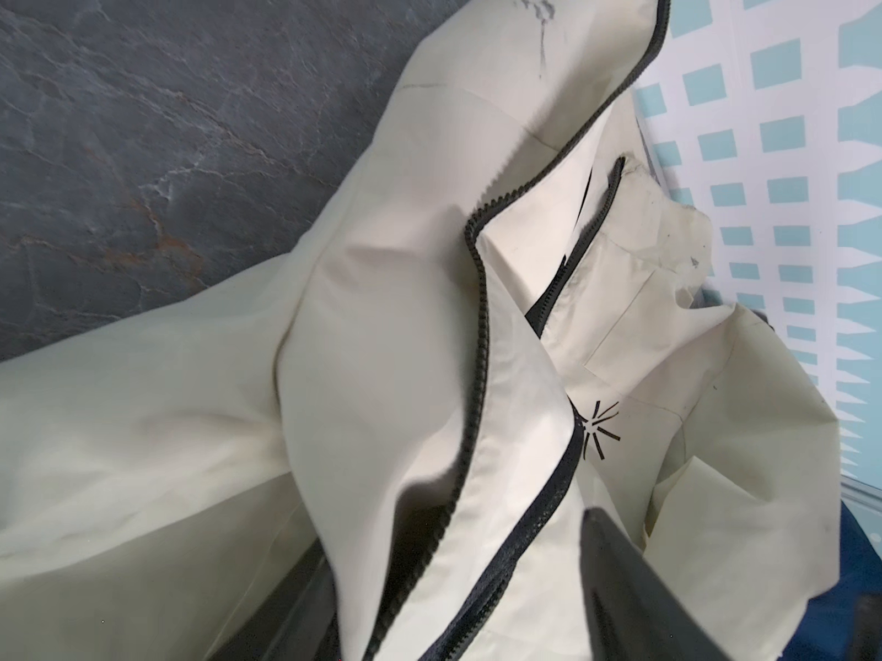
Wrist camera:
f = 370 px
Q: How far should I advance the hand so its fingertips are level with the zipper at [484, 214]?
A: Close to 0.088 m.
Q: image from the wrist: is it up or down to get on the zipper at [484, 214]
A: Direction: up.
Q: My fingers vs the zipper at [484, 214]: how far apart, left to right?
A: Approximately 0.006 m right.
